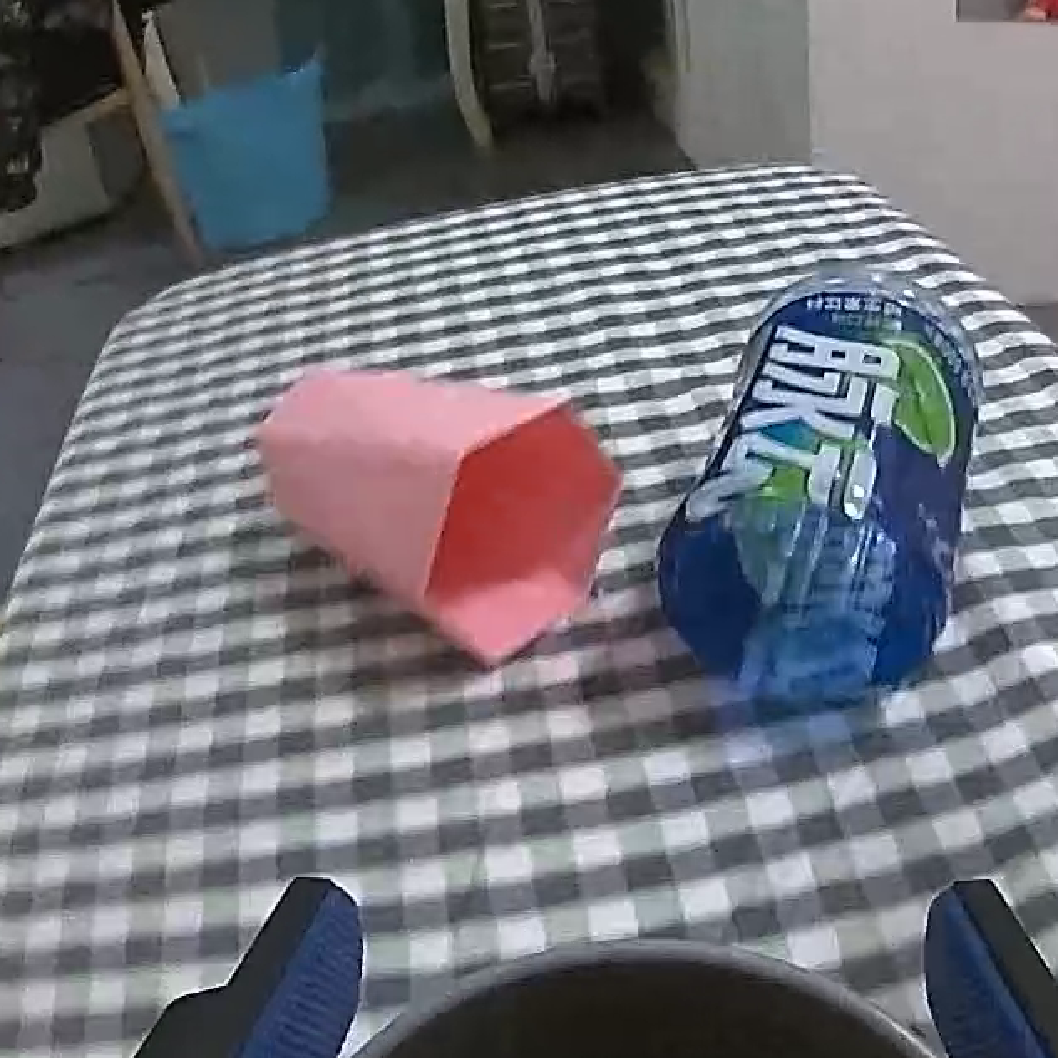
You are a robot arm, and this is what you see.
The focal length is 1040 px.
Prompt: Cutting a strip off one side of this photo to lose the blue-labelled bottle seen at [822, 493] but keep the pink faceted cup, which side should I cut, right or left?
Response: right

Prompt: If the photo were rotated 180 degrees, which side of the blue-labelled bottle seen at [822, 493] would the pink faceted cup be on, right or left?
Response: right

